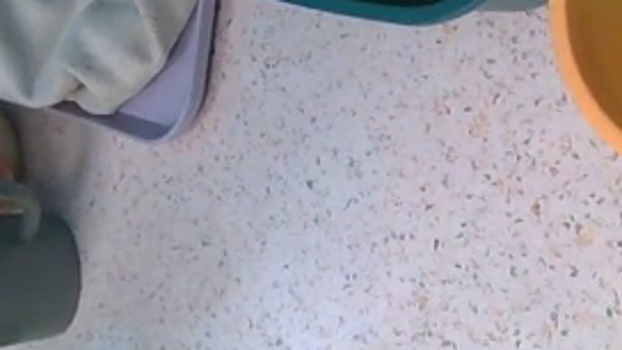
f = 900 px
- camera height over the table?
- Roughly 28.0 centimeters
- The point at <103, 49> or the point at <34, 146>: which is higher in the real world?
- The point at <103, 49>
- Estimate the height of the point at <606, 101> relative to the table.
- Roughly 6.2 centimeters
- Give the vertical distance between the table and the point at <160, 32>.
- Roughly 2.2 centimeters
